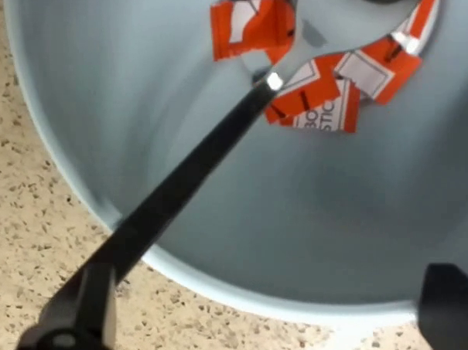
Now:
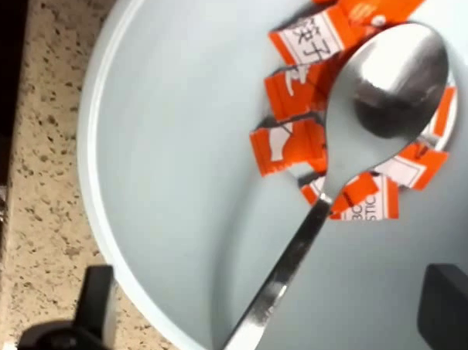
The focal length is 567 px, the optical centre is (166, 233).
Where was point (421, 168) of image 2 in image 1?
[389, 75]
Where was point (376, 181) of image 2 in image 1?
[338, 84]
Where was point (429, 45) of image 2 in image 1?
out of view
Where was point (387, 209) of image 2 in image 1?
[344, 120]
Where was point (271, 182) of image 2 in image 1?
[222, 71]
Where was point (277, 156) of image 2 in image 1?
[236, 37]
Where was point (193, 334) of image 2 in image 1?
[102, 191]
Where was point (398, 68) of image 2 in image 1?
out of view
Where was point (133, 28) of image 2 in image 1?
out of view
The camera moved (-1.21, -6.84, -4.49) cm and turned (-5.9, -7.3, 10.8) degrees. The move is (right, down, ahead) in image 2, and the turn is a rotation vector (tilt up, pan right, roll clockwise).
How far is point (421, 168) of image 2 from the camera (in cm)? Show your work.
Match in image 1: (389, 75)
Lens distortion: small
With the camera's turn undone = (389, 75) rotated by (5.9, 7.3, -10.8) degrees = (444, -52)
Parallax in y = -52 - 168 = -220 px
Pixels from centre = -52 - 233 = -285 px
Depth = (focal length × move down - pixels from centre × move ahead) / parallax = (567 × (-6.84) - (-285) × (-4.49)) / (-220) = (-3878.28 - 1279.65) / (-220) = -5157.93 / (-220) = 23.4 cm
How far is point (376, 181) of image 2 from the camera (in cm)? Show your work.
Match in image 1: (338, 84)
Lens distortion: small
With the camera's turn undone = (338, 84) rotated by (5.9, 7.3, -10.8) degrees = (388, -29)
Parallax in y = -29 - 181 = -210 px
Pixels from centre = -29 - 233 = -262 px
Depth = (focal length × move down - pixels from centre × move ahead) / parallax = (567 × (-6.84) - (-262) × (-4.49)) / (-210) = (-3878.28 - 1176.38) / (-210) = -5054.66 / (-210) = 24.1 cm
